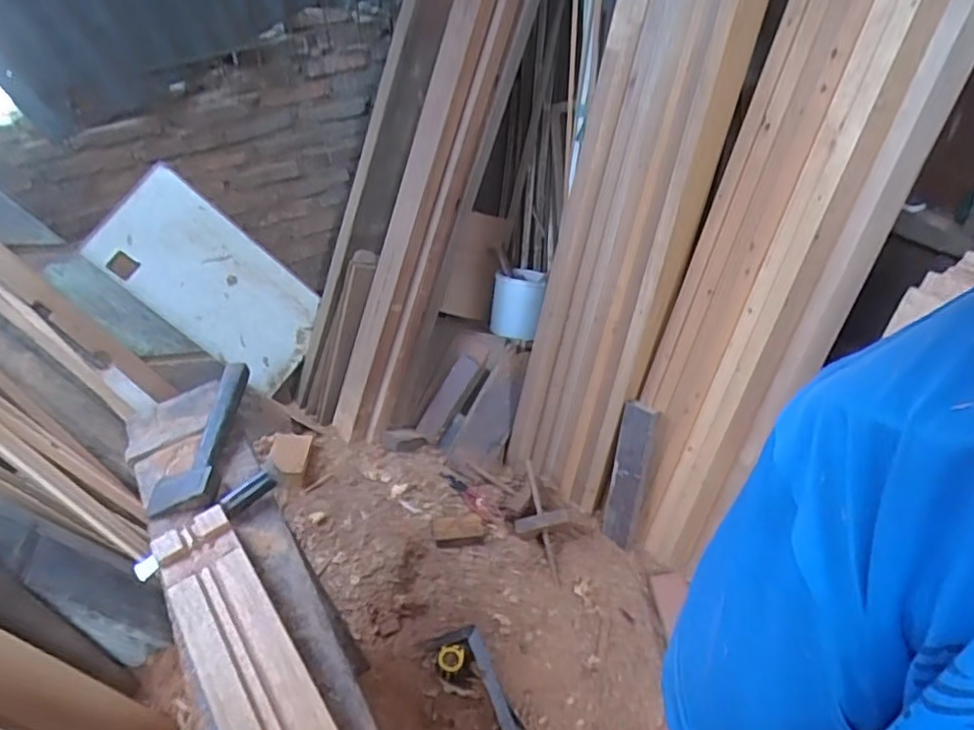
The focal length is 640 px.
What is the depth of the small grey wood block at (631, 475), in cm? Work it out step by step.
Opposite edges: (644, 405), (617, 544)
Real size ≈ 35.6 cm
Size in pixels = √((644 − 617)² + (544 − 405)²) = 142 px
Distance = focal length × real size ÷ size in pixels = 640 × 35.6 ÷ 142 = 160.5 cm
